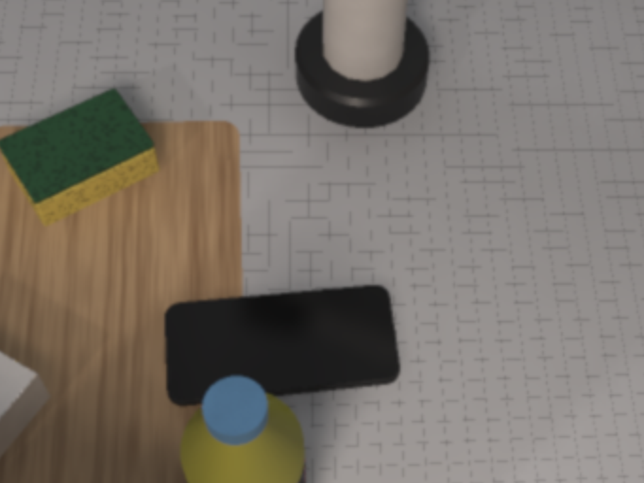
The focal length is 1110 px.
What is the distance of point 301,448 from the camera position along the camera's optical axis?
0.577 metres

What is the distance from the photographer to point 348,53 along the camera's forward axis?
0.798 meters

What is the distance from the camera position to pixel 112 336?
2.482 ft

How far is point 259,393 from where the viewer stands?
1.755ft

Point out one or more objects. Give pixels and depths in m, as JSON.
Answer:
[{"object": "bottle", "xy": [246, 472], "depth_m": 0.553}, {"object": "sponge", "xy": [80, 155], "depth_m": 0.785}]

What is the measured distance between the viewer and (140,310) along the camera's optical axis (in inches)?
30.17

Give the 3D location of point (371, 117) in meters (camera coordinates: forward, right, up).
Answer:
(0.826, 0.037, 0.092)

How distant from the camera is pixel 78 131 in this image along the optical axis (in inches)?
31.30

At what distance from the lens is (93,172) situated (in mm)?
779

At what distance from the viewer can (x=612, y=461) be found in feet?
2.325
